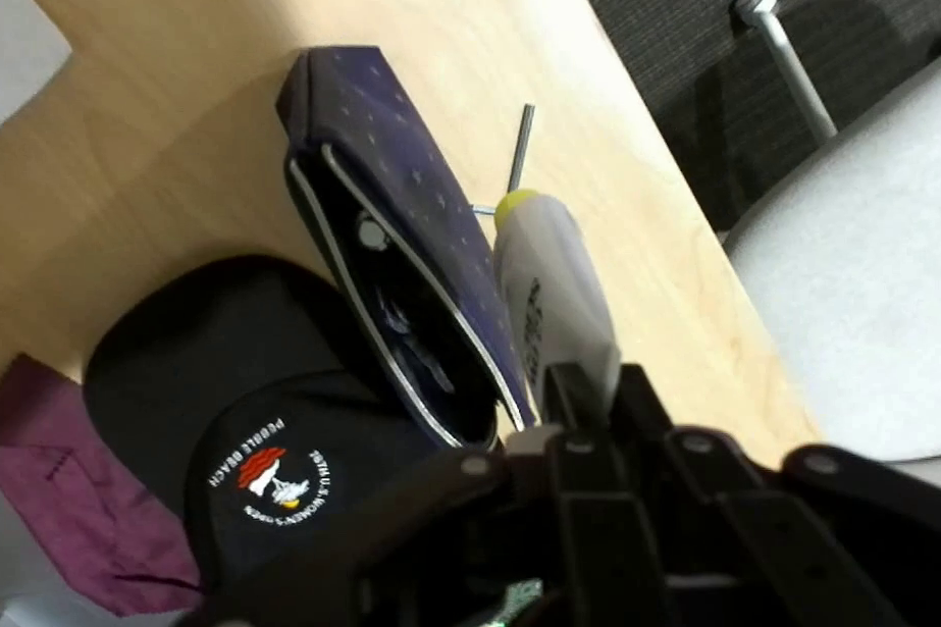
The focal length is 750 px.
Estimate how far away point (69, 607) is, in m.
0.468
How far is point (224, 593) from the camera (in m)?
0.092
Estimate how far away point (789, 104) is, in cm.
114.4
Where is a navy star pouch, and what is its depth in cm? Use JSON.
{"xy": [381, 203], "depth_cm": 26.8}
